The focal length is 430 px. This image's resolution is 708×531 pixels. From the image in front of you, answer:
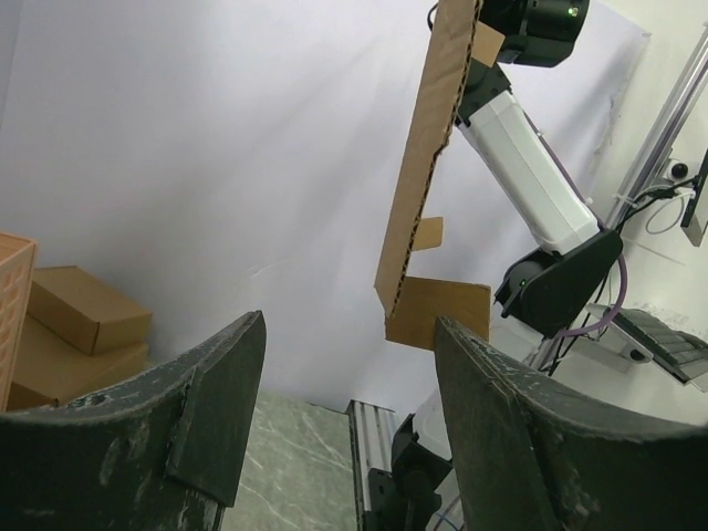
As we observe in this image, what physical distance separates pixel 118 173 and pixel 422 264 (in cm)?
55.0

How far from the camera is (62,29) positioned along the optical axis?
658 mm

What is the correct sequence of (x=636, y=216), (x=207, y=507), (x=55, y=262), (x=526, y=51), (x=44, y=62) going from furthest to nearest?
(x=636, y=216) → (x=55, y=262) → (x=44, y=62) → (x=526, y=51) → (x=207, y=507)

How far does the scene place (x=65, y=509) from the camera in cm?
5.2

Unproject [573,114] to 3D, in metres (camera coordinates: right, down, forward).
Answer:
(0.413, -0.288, 0.804)

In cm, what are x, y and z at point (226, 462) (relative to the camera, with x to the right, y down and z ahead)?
(-3.2, 4.9, 10.9)

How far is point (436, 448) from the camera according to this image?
0.514 m

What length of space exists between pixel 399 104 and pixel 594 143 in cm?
40.2

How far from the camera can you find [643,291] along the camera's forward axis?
3.153ft

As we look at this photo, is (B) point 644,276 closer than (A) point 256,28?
No

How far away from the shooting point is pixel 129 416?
0.065 metres

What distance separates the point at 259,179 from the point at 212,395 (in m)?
0.675

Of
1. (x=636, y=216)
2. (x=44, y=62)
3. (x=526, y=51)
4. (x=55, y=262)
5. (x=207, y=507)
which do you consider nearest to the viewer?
(x=207, y=507)

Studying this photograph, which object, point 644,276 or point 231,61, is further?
point 644,276

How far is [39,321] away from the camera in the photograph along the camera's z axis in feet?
2.026

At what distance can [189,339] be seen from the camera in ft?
2.618

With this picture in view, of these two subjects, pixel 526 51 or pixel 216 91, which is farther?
pixel 216 91

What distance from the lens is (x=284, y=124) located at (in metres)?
0.719

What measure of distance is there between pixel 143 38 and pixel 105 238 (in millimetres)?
331

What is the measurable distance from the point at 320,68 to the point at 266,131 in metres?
0.135

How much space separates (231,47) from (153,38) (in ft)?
0.396

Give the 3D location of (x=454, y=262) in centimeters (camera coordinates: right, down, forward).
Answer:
(19.1, -1.1, 81.9)

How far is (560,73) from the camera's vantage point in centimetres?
77.8
